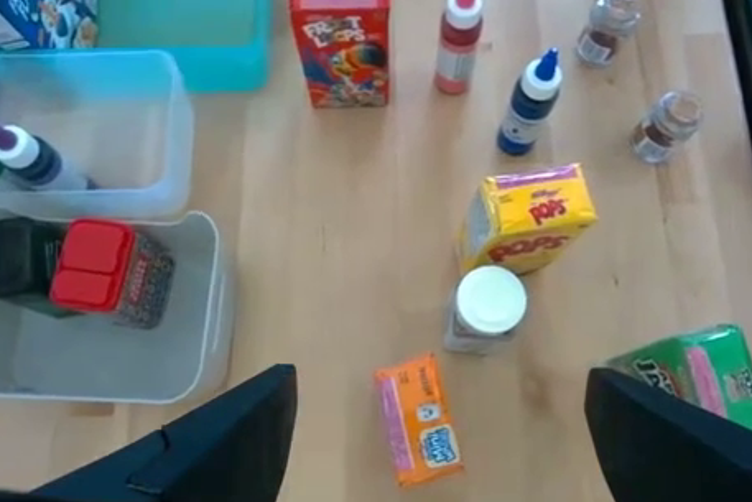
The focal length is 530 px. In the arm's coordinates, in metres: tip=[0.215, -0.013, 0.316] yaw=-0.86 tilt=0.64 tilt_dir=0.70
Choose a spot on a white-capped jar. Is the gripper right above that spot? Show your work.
White-capped jar: pixel (489, 308)
Where the gripper would land: (404, 433)
Gap right in the image ≈ 0.055 m
Gap up in the image ≈ 0.078 m
Image right, in the arm's axes = (cos(yaw), sin(yaw)) = (cos(-0.86), sin(-0.86)) = (0.652, -0.758)
Image up, in the arm's axes = (-sin(yaw), cos(yaw)) = (0.758, 0.652)
Move = gap right * image right + gap up * image up = 0.055 * (0.652, -0.758) + 0.078 * (0.758, 0.652) = (0.095, 0.009) m
New position = tip + move = (0.215, -0.013) + (0.095, 0.009) = (0.310, -0.004) m
Distance to move = sqrt(0.095^2 + 0.009^2) = 0.095 m
Lined up (within 0.02 m)? 0.095 >= 0.02, so no
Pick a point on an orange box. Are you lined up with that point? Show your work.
Orange box: pixel (420, 418)
Where the gripper would land: (404, 433)
Gap right in the image ≈ 0.009 m
Gap up in the image ≈ 0.008 m
Image right, in the arm's axes = (cos(yaw), sin(yaw)) = (cos(-0.86), sin(-0.86)) = (0.652, -0.758)
Image up, in the arm's axes = (-sin(yaw), cos(yaw)) = (0.758, 0.652)
Move = gap right * image right + gap up * image up = 0.009 * (0.652, -0.758) + 0.008 * (0.758, 0.652) = (0.012, -0.002) m
New position = tip + move = (0.215, -0.013) + (0.012, -0.002) = (0.227, -0.015) m
Distance to move = sqrt(0.012^2 + (-0.002)^2) = 0.012 m
Lined up (within 0.02 m)? 0.012 < 0.02, so yes
